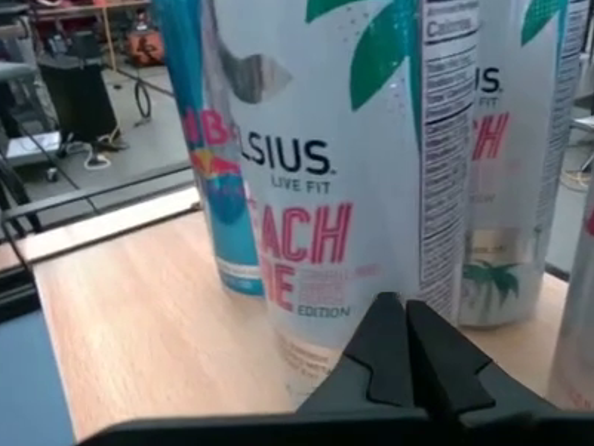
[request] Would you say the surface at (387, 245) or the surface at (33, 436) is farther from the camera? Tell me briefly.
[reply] Probably the surface at (33, 436).
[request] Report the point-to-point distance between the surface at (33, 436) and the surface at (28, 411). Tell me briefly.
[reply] Looks like 29 mm.
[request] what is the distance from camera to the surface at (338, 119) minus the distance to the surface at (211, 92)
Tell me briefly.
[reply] Approximately -89 mm.
